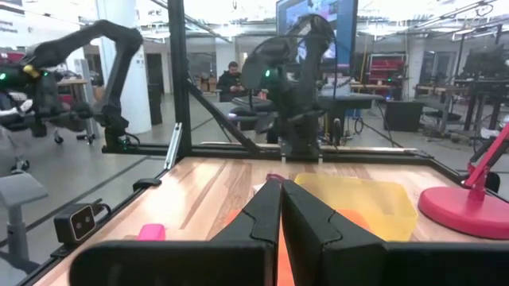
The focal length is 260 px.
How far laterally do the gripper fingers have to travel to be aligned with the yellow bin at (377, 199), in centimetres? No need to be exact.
21 cm right.
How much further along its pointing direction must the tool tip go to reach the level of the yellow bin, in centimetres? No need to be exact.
Approximately 32 cm.
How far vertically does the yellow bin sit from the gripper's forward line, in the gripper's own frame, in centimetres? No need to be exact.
21 cm down.
